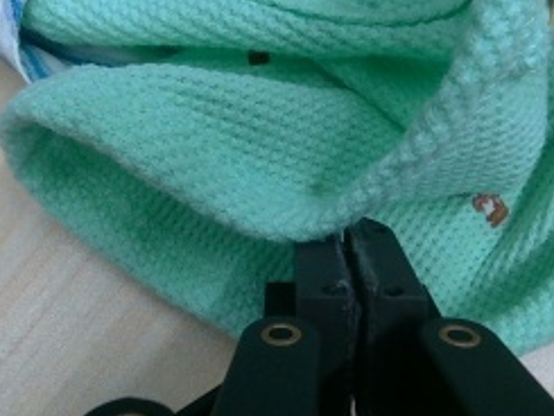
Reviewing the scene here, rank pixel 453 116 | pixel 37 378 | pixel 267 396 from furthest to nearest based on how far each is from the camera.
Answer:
1. pixel 37 378
2. pixel 453 116
3. pixel 267 396

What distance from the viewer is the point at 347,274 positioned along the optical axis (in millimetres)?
81

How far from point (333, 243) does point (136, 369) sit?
52mm

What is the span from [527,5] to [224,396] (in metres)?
0.07

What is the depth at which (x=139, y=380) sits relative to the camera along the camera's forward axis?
0.344ft

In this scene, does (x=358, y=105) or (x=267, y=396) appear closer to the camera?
(x=267, y=396)

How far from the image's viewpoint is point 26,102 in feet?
0.27

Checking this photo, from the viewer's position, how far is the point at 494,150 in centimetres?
8.9

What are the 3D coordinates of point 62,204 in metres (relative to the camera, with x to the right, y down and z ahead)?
(-0.040, -0.001, 0.094)

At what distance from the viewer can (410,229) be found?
9.6cm

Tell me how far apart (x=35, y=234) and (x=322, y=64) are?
75 mm

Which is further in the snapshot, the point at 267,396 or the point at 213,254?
the point at 213,254

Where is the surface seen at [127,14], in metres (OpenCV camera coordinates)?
(-0.028, -0.036, 0.095)

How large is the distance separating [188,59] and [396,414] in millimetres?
76

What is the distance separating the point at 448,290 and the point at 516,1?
0.05 meters

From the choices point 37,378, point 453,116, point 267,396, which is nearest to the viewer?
point 267,396

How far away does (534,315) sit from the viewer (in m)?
0.09

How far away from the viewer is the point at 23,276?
11.1cm

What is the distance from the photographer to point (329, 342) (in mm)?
74

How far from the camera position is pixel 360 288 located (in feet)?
0.26

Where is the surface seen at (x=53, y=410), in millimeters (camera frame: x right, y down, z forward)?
(-47, 42, 102)

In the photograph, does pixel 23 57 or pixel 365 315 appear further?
pixel 23 57
